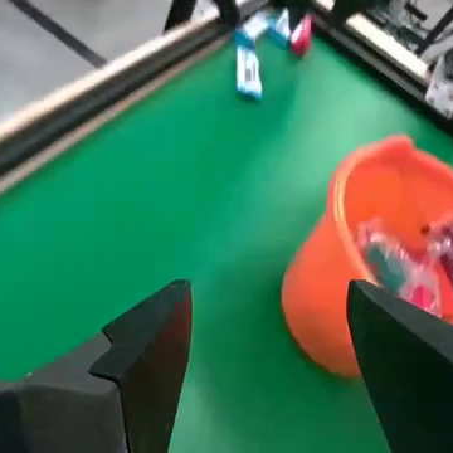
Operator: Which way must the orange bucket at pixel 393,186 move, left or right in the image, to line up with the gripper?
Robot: left
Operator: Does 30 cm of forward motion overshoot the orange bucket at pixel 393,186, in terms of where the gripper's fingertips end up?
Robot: Yep.
